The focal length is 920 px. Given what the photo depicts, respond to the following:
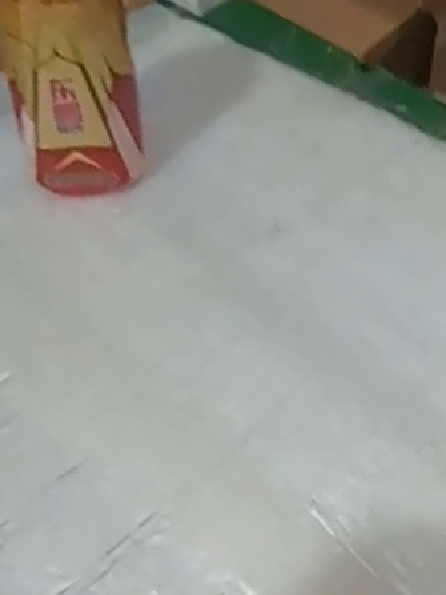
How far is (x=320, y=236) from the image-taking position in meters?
0.497

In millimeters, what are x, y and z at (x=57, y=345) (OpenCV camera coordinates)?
(-81, 23, 458)

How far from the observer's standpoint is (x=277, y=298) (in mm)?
469

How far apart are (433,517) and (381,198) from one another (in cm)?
19.2

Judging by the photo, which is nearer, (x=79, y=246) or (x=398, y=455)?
(x=398, y=455)

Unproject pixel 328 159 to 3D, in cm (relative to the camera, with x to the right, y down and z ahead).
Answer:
(6.1, -8.0, 53.0)

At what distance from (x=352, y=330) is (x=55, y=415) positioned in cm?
14.8

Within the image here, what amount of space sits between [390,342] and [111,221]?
0.166 meters

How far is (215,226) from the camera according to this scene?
19.50 inches

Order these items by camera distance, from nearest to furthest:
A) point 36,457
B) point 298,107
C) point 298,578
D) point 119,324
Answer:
point 298,578, point 36,457, point 119,324, point 298,107

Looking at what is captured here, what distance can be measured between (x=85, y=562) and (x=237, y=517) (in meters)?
0.065

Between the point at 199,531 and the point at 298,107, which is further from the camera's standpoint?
the point at 298,107

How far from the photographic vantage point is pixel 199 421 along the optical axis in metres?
0.425

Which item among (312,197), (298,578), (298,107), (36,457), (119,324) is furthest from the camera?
(298,107)

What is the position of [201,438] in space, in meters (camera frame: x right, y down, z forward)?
(-0.009, 0.063, 0.419)

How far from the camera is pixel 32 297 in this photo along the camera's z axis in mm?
478

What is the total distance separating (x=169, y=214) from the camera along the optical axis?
1.649 ft

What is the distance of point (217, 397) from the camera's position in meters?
0.432

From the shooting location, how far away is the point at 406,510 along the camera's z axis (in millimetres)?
396

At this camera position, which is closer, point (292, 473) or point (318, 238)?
point (292, 473)

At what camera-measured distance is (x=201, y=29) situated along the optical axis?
25.16 inches

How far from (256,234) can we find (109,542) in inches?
7.12

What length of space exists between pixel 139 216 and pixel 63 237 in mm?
43
